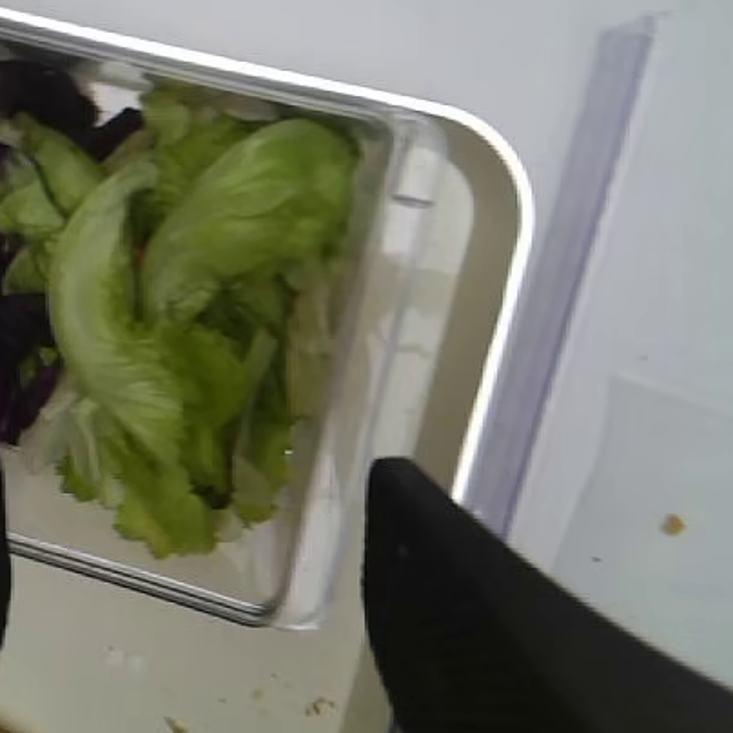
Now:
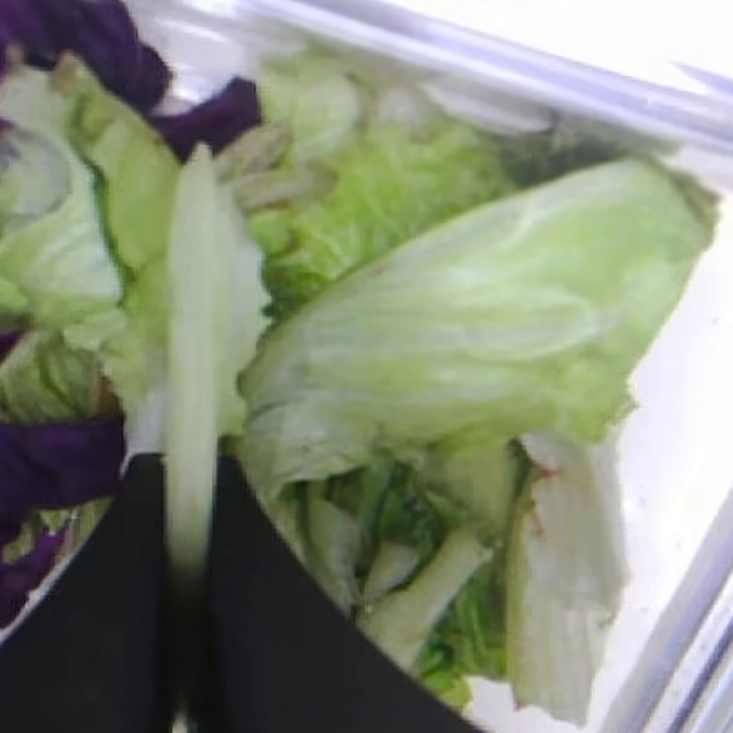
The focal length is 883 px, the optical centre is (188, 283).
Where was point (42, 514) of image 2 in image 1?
[39, 349]
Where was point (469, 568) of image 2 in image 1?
[267, 351]
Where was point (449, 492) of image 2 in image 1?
[249, 308]
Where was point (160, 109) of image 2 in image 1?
[91, 126]
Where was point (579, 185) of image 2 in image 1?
[276, 133]
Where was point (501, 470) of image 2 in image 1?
[276, 296]
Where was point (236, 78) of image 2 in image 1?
[127, 108]
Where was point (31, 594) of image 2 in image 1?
[39, 410]
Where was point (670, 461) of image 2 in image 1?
[398, 311]
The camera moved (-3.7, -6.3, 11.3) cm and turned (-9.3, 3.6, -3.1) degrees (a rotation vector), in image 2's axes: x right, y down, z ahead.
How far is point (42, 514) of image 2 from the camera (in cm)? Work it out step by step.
Match in image 1: (39, 349)
Lens distortion: small
Without the rotation = (39, 349) rotated by (9.3, -3.6, 3.1) degrees = (-19, 195)
Shift in y = 195 − 514 = -319 px
Pixels from centre = 195 − 283 = -88 px
Depth = (focal length × move down − pixels from centre × move ahead) ÷ shift = (883 × (-6.3) − (-88) × 11.3) ÷ (-319) = (-5562.9 − (-994.4)) ÷ (-319) = -4568.5 ÷ (-319) = 14.3 cm
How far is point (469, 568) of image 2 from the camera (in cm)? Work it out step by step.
Match in image 1: (267, 351)
Lens distortion: small
Without the rotation = (267, 351) rotated by (9.3, -3.6, 3.1) degrees = (211, 210)
Shift in y = 210 − 568 = -358 px
Pixels from centre = 210 − 283 = -73 px
Depth = (focal length × move down − pixels from centre × move ahead) ÷ shift = (883 × (-6.3) − (-73) × 11.3) ÷ (-358) = (-5562.9 − (-824.9)) ÷ (-358) = -4738 ÷ (-358) = 13.2 cm
